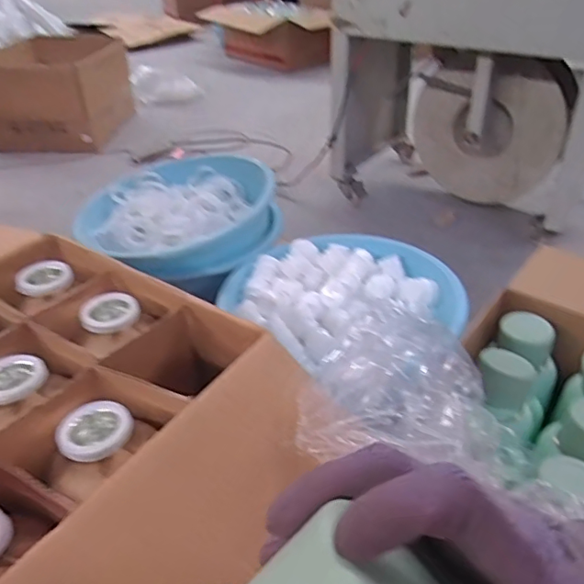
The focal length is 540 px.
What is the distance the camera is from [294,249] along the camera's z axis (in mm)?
900

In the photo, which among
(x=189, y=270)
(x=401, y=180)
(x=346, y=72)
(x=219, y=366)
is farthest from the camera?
(x=401, y=180)

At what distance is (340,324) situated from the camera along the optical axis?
855mm

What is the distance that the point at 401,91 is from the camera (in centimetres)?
202.2

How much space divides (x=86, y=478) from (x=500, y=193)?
1.660m

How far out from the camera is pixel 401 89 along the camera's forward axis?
6.616 feet

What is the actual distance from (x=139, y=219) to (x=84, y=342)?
46.4 centimetres

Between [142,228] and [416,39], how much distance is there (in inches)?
41.29

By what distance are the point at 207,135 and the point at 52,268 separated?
1.882 meters

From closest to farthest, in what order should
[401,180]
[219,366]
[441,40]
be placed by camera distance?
[219,366], [441,40], [401,180]

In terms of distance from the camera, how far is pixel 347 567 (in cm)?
16.5

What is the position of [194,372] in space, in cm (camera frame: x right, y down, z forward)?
(-11.8, 9.7, 66.4)

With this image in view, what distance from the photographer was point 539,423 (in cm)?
83.3

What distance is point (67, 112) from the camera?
7.303 feet

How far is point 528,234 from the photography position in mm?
1631

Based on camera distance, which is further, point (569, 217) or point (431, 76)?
point (569, 217)

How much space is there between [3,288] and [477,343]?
0.703m

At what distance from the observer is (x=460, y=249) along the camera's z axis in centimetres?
165.9

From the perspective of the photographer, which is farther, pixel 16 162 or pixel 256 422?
pixel 16 162

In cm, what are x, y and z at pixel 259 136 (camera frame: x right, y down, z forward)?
(-14.0, -68.7, 239.8)

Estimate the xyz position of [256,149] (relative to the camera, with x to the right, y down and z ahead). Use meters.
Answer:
(-0.150, -0.623, 2.371)

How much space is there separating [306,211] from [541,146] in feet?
2.546

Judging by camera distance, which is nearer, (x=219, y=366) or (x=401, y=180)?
(x=219, y=366)
